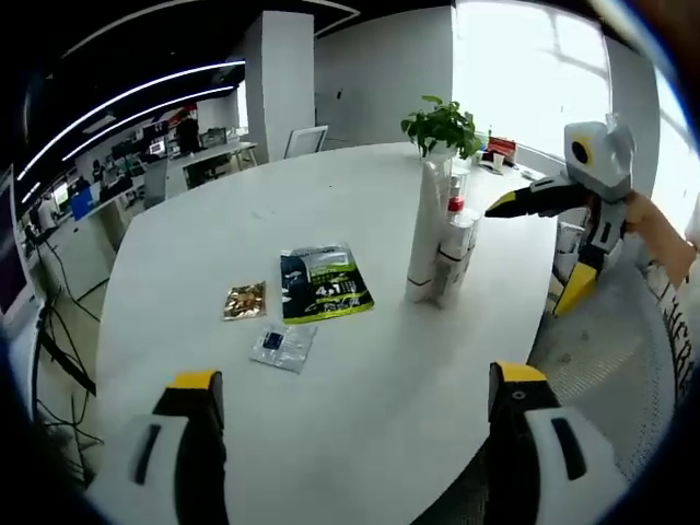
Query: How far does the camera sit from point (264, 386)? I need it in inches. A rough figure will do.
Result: I'd say 8 inches.
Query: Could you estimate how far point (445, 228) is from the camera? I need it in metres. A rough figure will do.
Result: It's 0.23 metres away.
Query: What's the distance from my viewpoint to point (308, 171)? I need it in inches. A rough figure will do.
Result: Point (308, 171) sits about 33 inches away.
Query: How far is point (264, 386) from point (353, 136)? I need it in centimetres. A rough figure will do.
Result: Roughly 343 centimetres in a straight line.
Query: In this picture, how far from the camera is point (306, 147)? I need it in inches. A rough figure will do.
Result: Looks like 51 inches.
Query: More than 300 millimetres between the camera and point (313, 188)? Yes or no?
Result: yes
